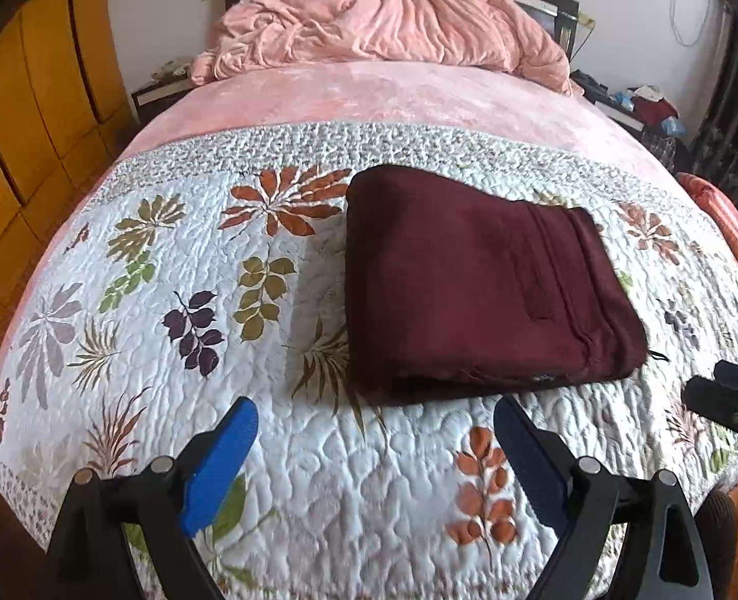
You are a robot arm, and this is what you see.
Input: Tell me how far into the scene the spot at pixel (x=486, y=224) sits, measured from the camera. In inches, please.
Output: 10.5 in, roughly.
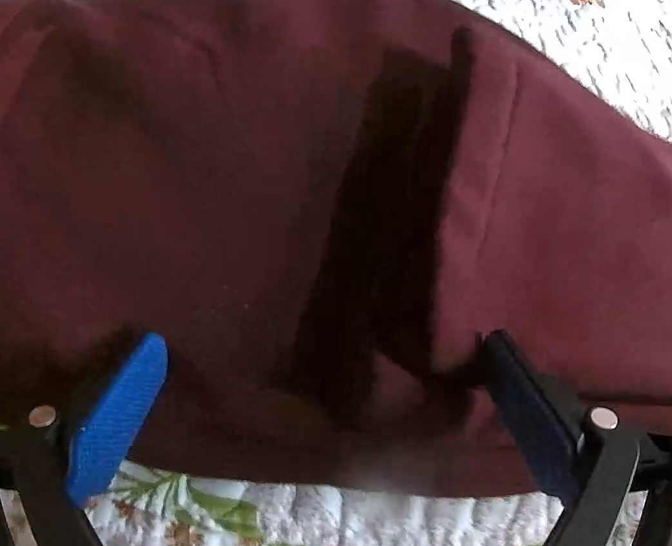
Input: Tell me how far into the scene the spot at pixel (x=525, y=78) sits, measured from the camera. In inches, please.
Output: 4.7 in, roughly.
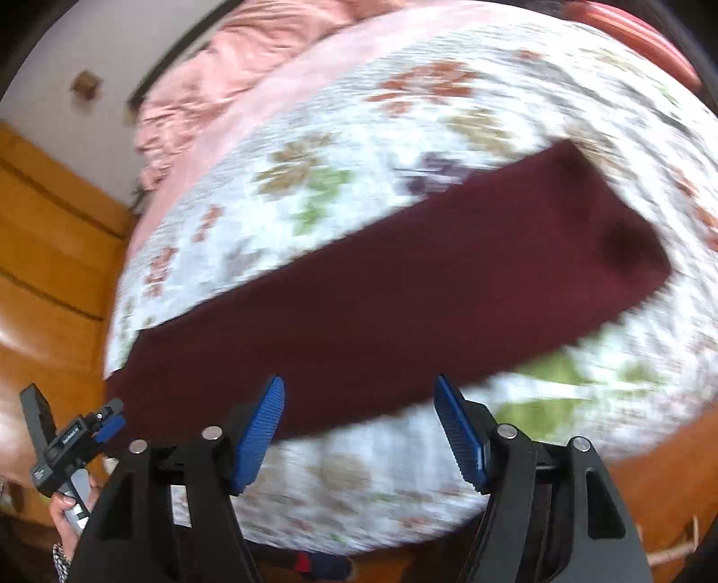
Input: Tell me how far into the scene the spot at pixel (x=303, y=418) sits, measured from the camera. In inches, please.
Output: 7.6 in, roughly.
